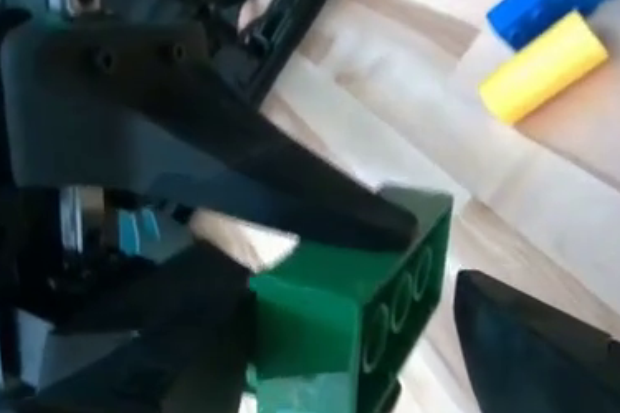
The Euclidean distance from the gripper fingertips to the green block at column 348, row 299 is 2 centimeters.
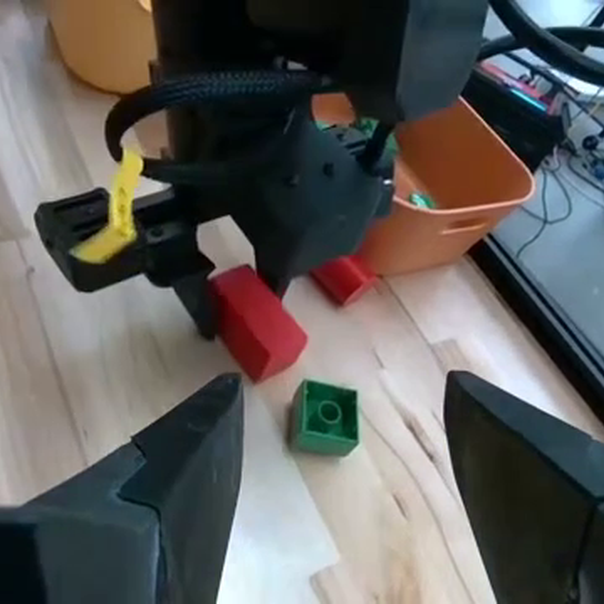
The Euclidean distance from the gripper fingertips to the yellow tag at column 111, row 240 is 15 centimeters.
